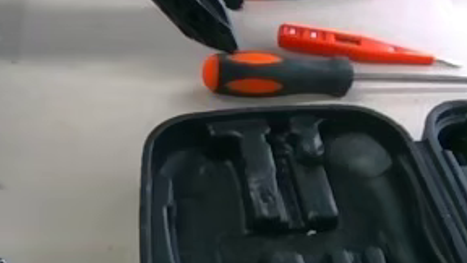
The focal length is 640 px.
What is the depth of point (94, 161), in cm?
33.7
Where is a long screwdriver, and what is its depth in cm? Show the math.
Position in the image: (245, 73)
Endpoints: (203, 74), (438, 74)
Apparent span = 438 - 203 = 235 px
Real span ~ 14.1 cm
Distance from the camera = focal length * real span / apparent span = 640 * 14.1 / 235 = 38.4 cm
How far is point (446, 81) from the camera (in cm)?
37.4
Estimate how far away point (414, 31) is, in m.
0.406
